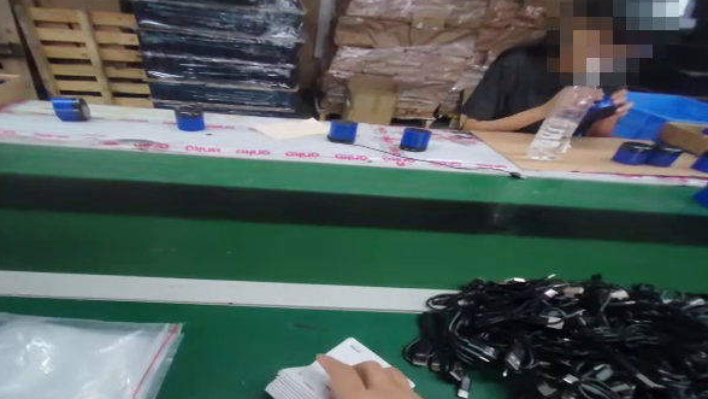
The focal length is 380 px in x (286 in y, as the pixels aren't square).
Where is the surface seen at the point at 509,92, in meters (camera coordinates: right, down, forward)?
(0.425, -0.383, 1.176)

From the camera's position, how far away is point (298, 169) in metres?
0.720

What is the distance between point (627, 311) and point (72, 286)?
54.1cm

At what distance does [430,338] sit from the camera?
1.102 ft

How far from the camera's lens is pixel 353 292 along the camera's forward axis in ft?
1.296

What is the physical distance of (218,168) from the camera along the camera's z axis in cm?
69.0

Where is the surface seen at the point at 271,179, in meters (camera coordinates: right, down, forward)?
(-0.153, -0.047, 0.696)

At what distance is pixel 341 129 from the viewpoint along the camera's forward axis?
2.829 feet

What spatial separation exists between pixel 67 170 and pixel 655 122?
164.5 centimetres

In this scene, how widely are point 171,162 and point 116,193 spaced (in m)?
0.121

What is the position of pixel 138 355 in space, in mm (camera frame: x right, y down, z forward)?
(-174, 165, 268)

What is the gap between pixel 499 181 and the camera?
2.605ft

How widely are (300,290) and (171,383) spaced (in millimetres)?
165

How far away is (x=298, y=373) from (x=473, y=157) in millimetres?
724

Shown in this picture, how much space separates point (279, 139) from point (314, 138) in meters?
0.077

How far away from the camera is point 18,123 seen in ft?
2.442

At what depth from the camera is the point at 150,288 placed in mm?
364

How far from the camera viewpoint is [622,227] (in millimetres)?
775
